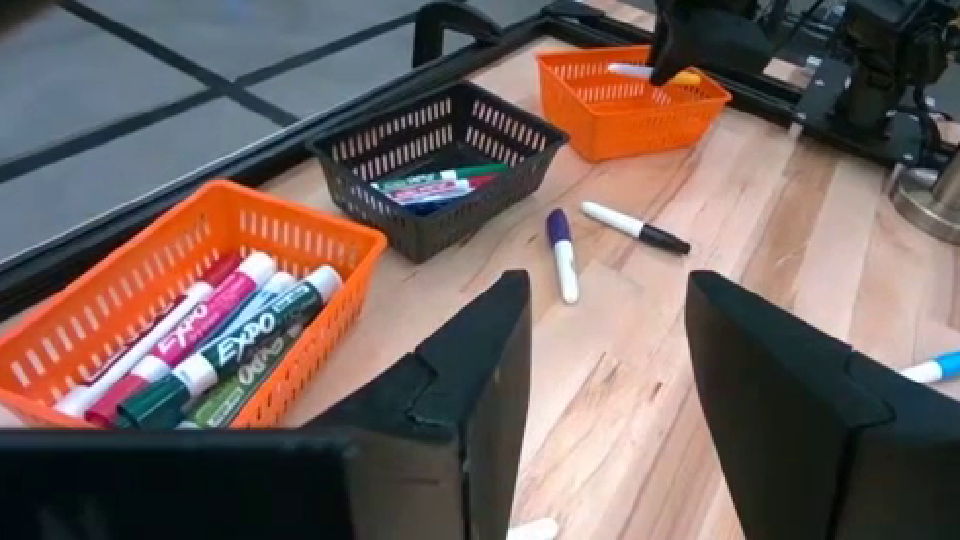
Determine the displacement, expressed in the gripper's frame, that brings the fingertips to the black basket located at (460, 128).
Shift 3.7 in to the left, 2.9 in down and 16.5 in forward.
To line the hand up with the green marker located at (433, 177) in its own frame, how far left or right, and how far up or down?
In the tool frame, pointing the fingers straight at the green marker located at (433, 177) calls for a shift of 4.1 in to the left and 3.8 in down.
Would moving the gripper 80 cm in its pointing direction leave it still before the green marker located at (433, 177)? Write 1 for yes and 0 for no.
0
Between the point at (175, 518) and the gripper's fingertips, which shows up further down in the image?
The point at (175, 518) is further down in the image.
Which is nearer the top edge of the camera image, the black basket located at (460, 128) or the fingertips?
The black basket located at (460, 128) is closer to the top edge than the fingertips.
